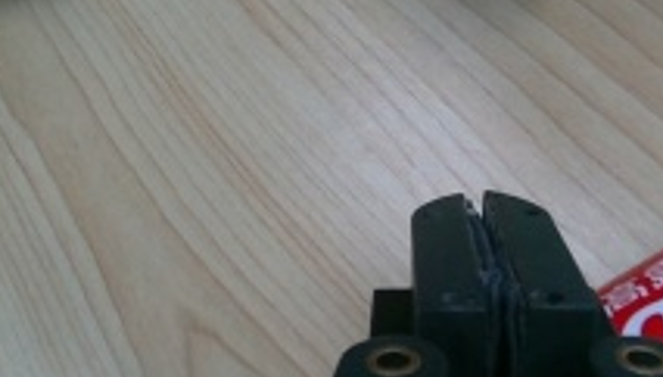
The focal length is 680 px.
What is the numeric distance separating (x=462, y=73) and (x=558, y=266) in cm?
9.2

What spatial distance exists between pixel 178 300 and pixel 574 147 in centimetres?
9.5

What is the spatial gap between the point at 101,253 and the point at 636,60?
0.135m

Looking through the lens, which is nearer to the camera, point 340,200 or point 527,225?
point 527,225

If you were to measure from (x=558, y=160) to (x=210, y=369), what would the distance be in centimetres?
8.8

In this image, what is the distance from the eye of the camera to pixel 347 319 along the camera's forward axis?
142mm

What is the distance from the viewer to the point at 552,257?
84 mm

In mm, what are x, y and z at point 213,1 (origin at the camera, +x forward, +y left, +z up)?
(199, 33, 53)

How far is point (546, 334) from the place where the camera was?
0.074 meters

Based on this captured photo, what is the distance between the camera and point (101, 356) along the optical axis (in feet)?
0.500

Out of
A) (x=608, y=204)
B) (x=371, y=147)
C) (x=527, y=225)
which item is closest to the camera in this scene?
(x=527, y=225)

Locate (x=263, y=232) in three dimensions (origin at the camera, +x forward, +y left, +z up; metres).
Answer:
(0.158, 0.015, -0.010)

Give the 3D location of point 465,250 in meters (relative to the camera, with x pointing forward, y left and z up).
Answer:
(0.090, -0.018, -0.009)

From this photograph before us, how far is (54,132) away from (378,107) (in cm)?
8.7

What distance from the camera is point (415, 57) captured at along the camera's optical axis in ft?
0.562

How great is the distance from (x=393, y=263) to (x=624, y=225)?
5.0cm

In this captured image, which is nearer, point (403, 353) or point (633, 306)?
point (403, 353)

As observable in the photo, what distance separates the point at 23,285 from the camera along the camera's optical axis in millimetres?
167

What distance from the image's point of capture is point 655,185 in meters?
0.138

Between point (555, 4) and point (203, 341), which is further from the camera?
point (555, 4)

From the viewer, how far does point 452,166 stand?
0.502 feet

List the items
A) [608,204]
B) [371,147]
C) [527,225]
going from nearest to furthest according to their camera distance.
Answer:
1. [527,225]
2. [608,204]
3. [371,147]

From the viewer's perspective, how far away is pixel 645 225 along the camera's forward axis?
0.441 ft
